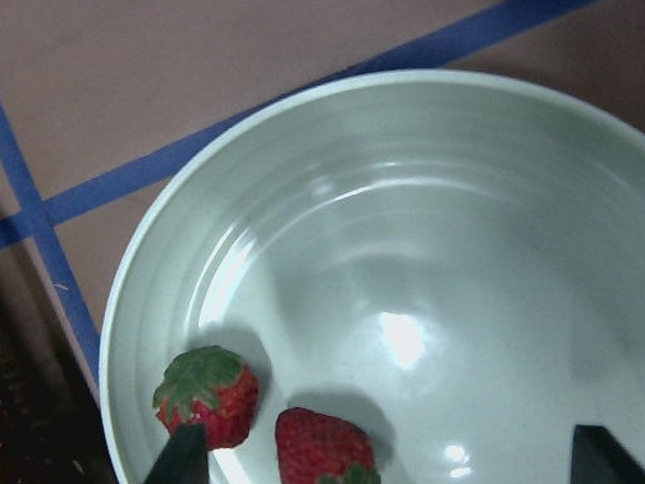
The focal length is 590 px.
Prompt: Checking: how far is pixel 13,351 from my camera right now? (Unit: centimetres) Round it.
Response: approx. 23 cm

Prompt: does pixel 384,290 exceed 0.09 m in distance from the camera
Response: yes

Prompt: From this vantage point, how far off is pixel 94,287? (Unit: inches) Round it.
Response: approx. 9 in

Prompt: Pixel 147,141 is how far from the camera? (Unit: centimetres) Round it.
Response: approx. 20 cm

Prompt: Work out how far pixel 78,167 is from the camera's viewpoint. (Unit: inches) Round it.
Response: approx. 8 in

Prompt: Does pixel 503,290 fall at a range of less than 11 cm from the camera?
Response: no

